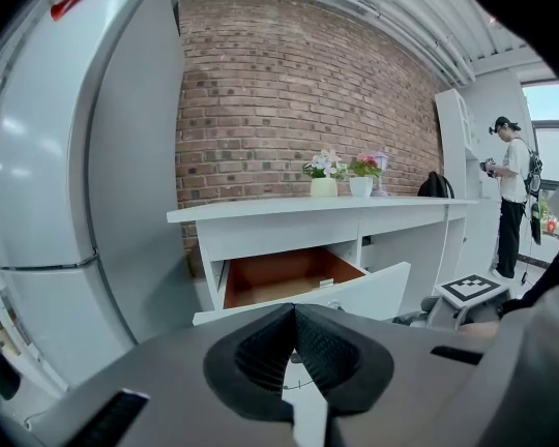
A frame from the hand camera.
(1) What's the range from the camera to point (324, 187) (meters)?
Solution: The depth is 0.618 m.
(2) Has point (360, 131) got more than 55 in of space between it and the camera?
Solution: no
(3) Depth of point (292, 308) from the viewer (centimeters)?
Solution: It's roughly 9.6 cm from the lens.
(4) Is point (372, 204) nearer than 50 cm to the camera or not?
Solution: yes
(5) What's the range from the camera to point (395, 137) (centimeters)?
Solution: Looks like 97.1 cm.
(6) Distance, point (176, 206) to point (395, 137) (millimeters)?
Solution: Close to 1551 mm.
